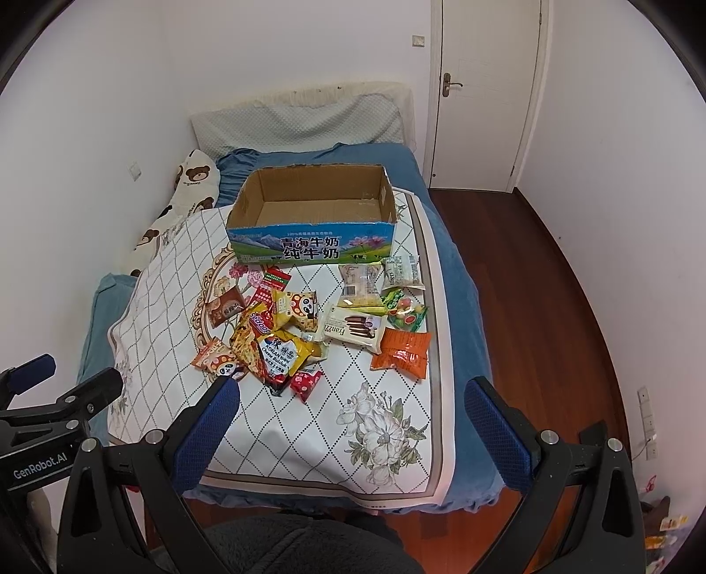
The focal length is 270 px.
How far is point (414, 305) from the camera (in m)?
0.497
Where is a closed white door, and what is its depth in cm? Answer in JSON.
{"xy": [481, 92], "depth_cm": 128.3}
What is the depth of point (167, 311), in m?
0.544
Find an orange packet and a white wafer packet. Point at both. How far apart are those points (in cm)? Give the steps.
Orange packet: pixel (402, 351), depth: about 44.6 cm
White wafer packet: pixel (353, 329), depth: about 46.9 cm
Difference in the image plane: about 8.9 cm
Depth difference = 46.9 - 44.6 = 2.3 cm
Straight-line distance = sqrt(difference in the image plane^2 + depth difference^2) = sqrt(8.9^2 + 2.3^2) = 9.2 cm
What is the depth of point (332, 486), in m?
0.416
